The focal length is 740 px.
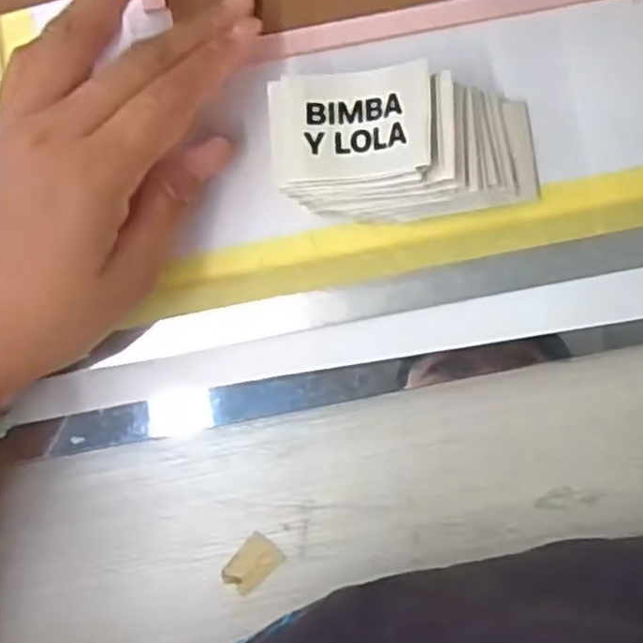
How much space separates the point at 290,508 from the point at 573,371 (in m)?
0.14

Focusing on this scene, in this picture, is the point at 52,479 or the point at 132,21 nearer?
the point at 132,21

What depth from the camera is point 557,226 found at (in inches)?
11.10

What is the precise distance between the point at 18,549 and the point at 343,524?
0.463ft

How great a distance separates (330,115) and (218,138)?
1.82 inches

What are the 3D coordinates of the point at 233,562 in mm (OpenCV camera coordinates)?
(-34, 102, 338)

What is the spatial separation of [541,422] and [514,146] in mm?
118

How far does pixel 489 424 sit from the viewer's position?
312mm

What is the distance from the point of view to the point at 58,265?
27.3 centimetres

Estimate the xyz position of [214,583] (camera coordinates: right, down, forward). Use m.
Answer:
(-0.042, 0.111, 0.341)

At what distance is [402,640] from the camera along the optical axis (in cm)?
22.5

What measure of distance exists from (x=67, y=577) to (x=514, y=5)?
30.9 cm

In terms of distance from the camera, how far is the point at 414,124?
0.851 feet

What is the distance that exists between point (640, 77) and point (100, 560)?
0.31 meters

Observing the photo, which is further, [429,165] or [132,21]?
[132,21]

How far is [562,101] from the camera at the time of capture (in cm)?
28.0

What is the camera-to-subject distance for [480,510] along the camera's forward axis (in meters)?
0.32

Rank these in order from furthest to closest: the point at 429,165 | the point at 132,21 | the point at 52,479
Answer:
the point at 52,479 > the point at 132,21 > the point at 429,165

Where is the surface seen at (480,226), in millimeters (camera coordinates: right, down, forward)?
(65, -38, 285)

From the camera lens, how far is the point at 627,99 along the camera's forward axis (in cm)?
27.6

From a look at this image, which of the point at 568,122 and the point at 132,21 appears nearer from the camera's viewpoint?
the point at 568,122

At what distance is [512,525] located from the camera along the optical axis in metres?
0.31

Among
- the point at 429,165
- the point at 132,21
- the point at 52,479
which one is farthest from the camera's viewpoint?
the point at 52,479
